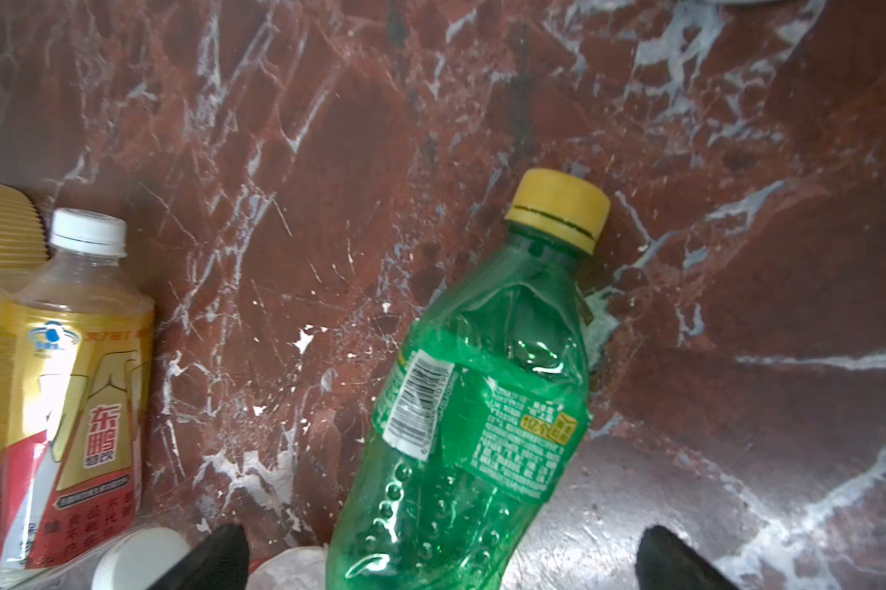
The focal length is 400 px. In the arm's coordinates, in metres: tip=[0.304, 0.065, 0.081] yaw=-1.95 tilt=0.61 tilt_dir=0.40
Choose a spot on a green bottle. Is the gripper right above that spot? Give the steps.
Green bottle: pixel (480, 414)
Going straight down, the gripper lands at: (485, 476)
Error right in the picture ≈ -0.004 m
Error up in the picture ≈ 0.018 m
Picture right, in the arm's axes = (cos(yaw), sin(yaw)) = (cos(-1.95), sin(-1.95)) = (-0.370, -0.929)
Picture up, in the arm's axes = (-sin(yaw), cos(yaw)) = (0.929, -0.370)
Move = error right × picture right + error up × picture up = -0.004 × (-0.370, -0.929) + 0.018 × (0.929, -0.370) = (0.018, -0.003) m
Goal = tip + move = (0.304, 0.065) + (0.018, -0.003) = (0.322, 0.062) m
Distance to move = √(0.018² + (-0.003)²) = 0.018 m
Lined up (within 0.02 m)? 0.018 < 0.02, so yes
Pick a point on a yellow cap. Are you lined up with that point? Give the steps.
Yellow cap: pixel (559, 204)
Going straight down, the gripper lands at: (485, 476)
Error right in the picture ≈ 0.022 m
Error up in the picture ≈ 0.081 m
Picture right, in the arm's axes = (cos(yaw), sin(yaw)) = (cos(-1.95), sin(-1.95)) = (-0.370, -0.929)
Picture up, in the arm's axes = (-sin(yaw), cos(yaw)) = (0.929, -0.370)
Move = error right × picture right + error up × picture up = 0.022 × (-0.370, -0.929) + 0.081 × (0.929, -0.370) = (0.067, -0.050) m
Goal = tip + move = (0.304, 0.065) + (0.067, -0.050) = (0.371, 0.015) m
Distance to move = √(0.067² + (-0.050)²) = 0.084 m
Lined up (within 0.02 m)? 0.084 ≥ 0.02, so no
